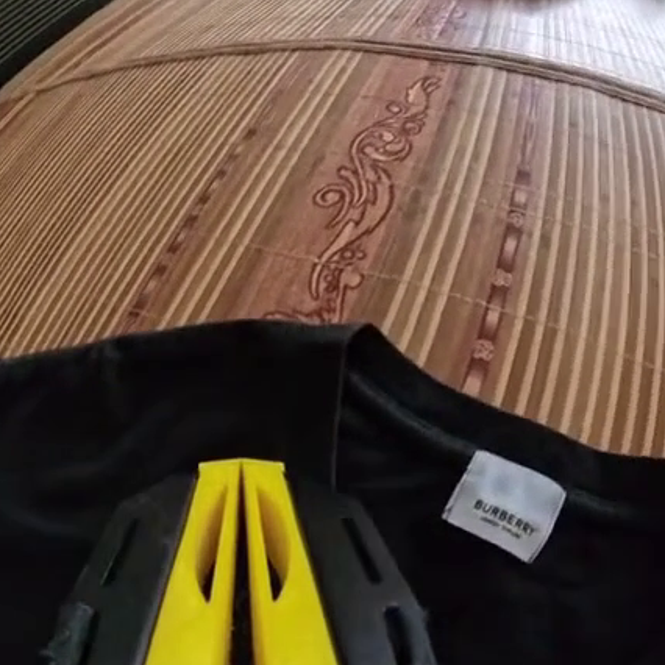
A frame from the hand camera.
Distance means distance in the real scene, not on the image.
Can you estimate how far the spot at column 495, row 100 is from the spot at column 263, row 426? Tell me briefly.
About 34.3 centimeters, straight-line.
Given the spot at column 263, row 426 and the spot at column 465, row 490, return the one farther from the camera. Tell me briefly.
I think the spot at column 263, row 426.
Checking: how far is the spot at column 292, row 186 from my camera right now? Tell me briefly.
I'd say 34.1 centimeters.
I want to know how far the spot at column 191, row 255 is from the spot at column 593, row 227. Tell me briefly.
My estimate is 28.9 centimeters.
